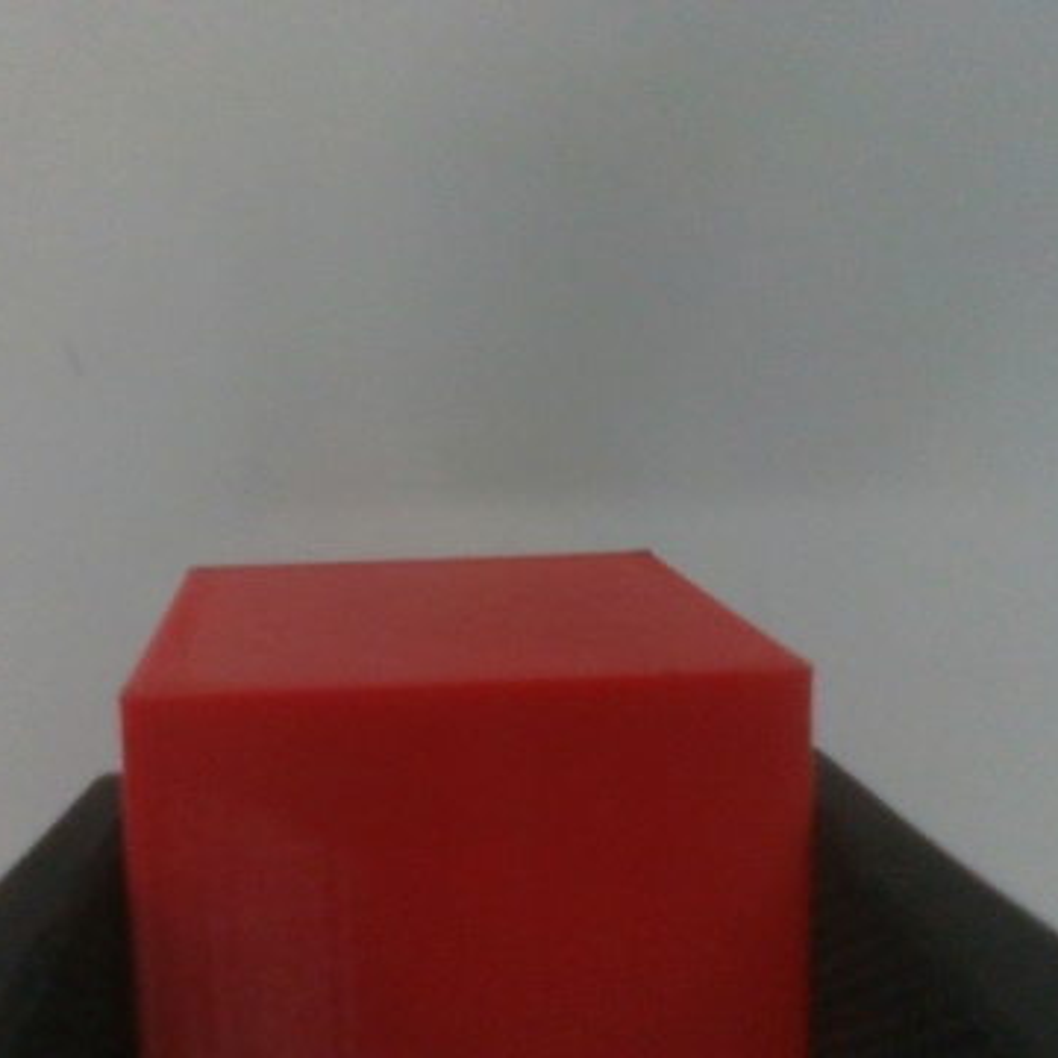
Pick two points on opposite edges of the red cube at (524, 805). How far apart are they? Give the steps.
Actual size ≈ 5.2 cm
Edges: (127, 805), (809, 805)
Apparent size = 809 − 127 = 682 px
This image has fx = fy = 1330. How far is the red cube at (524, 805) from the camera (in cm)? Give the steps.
Distance from the camera = focal length × actual size / apparent size = 1330 × 5.2 / 682 = 10.1 cm
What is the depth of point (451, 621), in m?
0.123
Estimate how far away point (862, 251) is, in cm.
19.1
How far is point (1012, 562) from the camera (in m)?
0.199
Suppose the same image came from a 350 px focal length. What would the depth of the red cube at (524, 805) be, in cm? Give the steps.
Distance from the camera = focal length × actual size / apparent size = 350 × 5.2 / 682 = 2.7 cm
